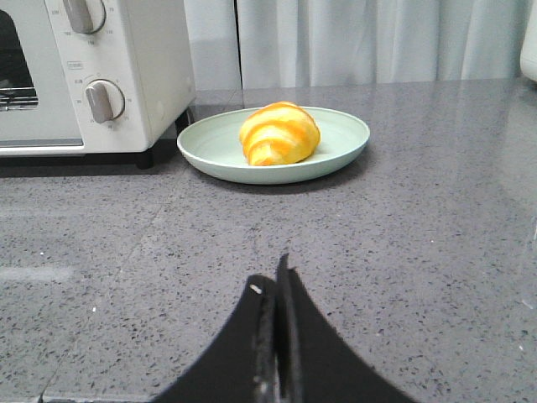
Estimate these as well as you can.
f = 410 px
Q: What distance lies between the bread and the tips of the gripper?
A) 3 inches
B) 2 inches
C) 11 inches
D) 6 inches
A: C
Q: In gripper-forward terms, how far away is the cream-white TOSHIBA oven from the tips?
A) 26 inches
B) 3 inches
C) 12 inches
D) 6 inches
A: C
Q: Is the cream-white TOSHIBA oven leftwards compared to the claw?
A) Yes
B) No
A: A
